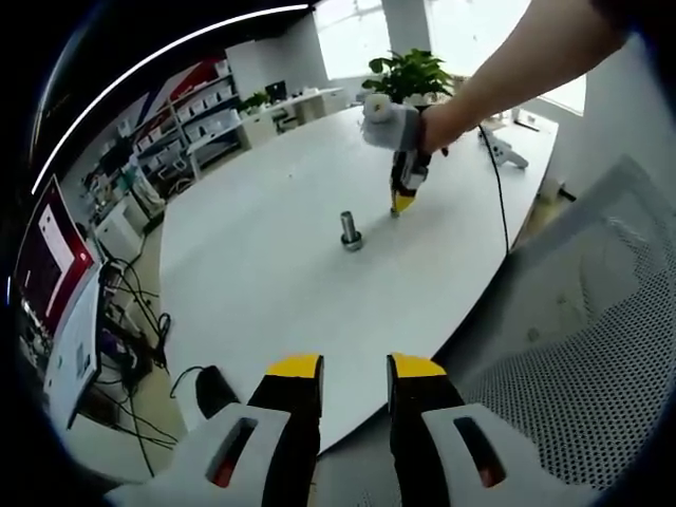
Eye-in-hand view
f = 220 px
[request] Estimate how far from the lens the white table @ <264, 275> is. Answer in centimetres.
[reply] 37.9 centimetres
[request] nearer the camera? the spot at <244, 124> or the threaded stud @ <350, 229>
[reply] the threaded stud @ <350, 229>
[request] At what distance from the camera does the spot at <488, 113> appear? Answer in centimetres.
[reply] 20.5 centimetres
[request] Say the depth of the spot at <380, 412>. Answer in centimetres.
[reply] 21.2 centimetres
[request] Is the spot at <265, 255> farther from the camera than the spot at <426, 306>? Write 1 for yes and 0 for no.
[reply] 1
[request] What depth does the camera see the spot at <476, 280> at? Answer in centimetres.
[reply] 29.6 centimetres
